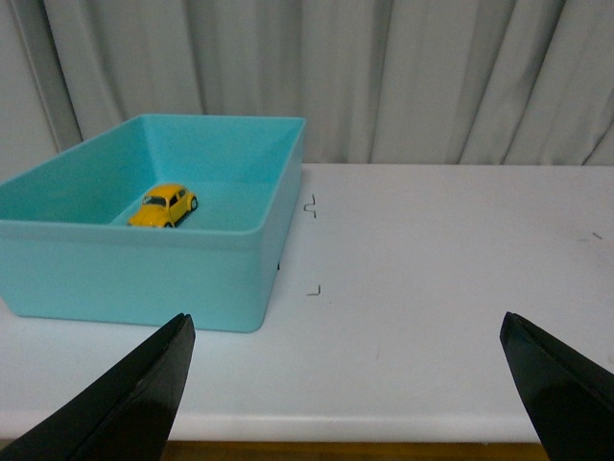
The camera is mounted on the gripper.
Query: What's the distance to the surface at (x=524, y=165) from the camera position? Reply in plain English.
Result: 634mm or so.
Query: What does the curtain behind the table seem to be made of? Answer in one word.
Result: Fabric
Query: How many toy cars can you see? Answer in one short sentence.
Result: I can see one toy car.
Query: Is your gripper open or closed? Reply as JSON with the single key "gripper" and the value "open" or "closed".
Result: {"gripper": "open"}
